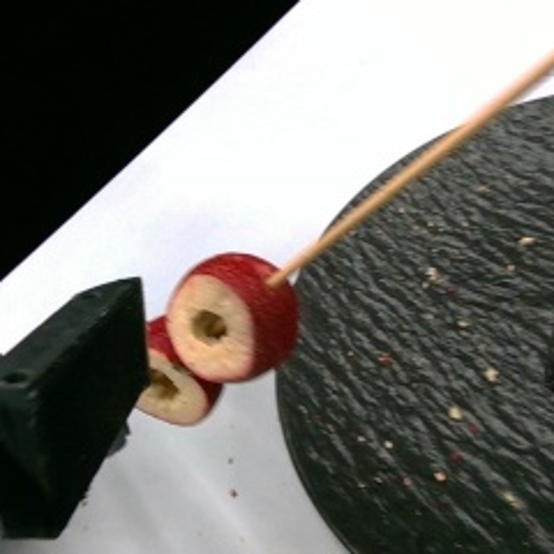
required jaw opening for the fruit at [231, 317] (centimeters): 3
